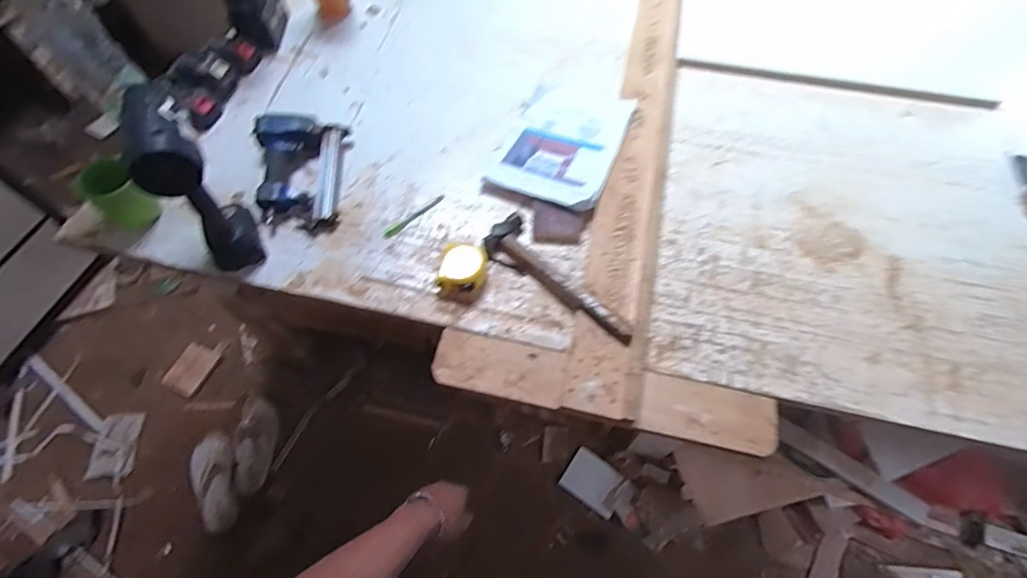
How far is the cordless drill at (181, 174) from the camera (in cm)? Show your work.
Endpoints: (126, 90), (257, 265)
Physical size ≈ 32.9 cm
Size in the image = √((257 − 126)² + (265 − 90)²) = 219 px
Focal length ≈ 490 px
Depth = focal length × physical size / size in the image = 490 × 32.9 / 219 = 73.6 cm
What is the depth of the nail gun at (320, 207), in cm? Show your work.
Endpoints: (310, 115), (310, 232)
Physical size ≈ 20.8 cm
Size in the image = 232 − 115 = 117 px
Depth = focal length × physical size / size in the image = 490 × 20.8 / 117 = 87.1 cm
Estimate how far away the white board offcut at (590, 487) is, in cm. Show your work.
Endpoints: (562, 473), (614, 511)
Physical size ≈ 18.0 cm
Size in the image = √((614 − 562)² + (511 − 473)²) = 64 px
Depth = focal length × physical size / size in the image = 490 × 18.0 / 64 = 137.8 cm
